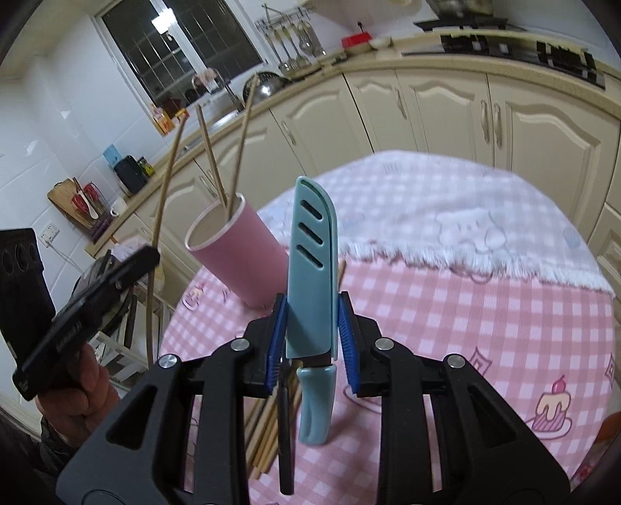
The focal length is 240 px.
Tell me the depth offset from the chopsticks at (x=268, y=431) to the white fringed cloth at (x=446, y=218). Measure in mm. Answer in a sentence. The gap is 76 mm.
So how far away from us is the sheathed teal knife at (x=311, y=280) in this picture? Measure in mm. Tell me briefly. Looks like 114 mm.
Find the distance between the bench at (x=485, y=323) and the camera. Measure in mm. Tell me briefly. Maybe 151 mm.
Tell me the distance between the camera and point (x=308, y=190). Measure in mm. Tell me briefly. Somewhere near 127 mm.
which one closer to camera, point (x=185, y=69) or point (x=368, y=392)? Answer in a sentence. It looks like point (x=368, y=392) is nearer.
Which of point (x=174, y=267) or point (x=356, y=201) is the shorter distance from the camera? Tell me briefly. Should be point (x=356, y=201).
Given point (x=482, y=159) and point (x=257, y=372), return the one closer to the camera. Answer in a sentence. Point (x=257, y=372) is closer to the camera.
